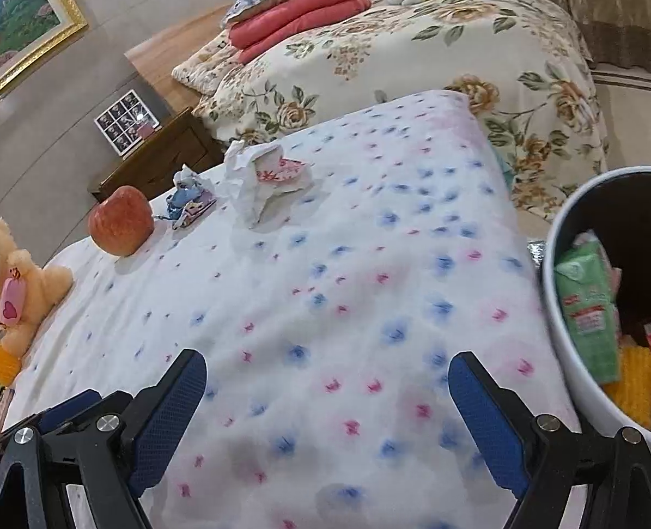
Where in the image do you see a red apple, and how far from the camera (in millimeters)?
(122, 220), 351 millimeters

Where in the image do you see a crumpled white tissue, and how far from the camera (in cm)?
(266, 182), 26.8 cm

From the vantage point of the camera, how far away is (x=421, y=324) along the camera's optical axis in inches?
6.08

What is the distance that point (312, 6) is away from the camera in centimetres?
103.6

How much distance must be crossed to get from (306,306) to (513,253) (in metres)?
0.119

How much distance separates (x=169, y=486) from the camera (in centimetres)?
14.2

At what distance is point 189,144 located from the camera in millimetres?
1301

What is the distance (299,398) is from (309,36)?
1211mm

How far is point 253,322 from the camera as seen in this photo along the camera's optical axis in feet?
0.673

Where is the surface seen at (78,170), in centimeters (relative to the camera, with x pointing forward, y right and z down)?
(125.7, -119.5, -45.1)

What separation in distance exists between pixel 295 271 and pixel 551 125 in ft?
2.334

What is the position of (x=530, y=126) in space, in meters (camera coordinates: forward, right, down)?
(0.620, 0.471, -0.315)

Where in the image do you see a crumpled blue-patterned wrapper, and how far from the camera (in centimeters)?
(187, 201), 34.5 centimeters

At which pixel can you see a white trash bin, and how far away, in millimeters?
(585, 411), 112 millimeters

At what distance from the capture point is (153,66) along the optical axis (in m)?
1.282

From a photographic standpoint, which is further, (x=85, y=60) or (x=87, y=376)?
(x=85, y=60)

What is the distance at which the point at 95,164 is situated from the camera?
1.317 m

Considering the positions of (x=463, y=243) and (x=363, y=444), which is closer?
(x=363, y=444)

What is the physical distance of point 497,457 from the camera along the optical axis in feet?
0.233

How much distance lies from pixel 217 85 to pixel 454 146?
57.48 inches

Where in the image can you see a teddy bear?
(10, 280)
